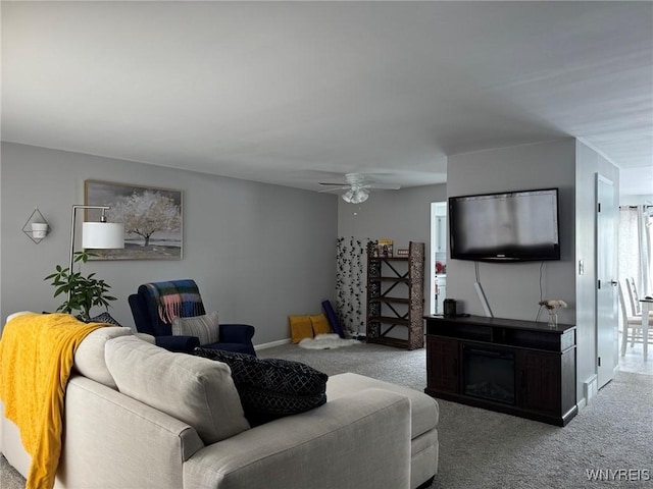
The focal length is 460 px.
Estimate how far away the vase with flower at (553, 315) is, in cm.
390.2
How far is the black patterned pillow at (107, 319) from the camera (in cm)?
357.6
